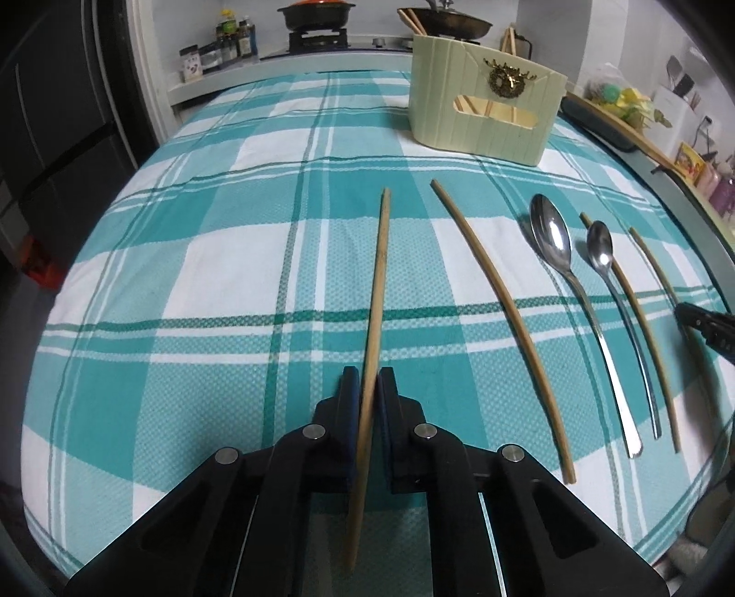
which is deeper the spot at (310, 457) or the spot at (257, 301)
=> spot at (257, 301)
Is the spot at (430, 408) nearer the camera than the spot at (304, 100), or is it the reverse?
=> spot at (430, 408)
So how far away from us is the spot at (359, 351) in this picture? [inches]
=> 5.3
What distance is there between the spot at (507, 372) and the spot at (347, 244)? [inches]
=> 4.7
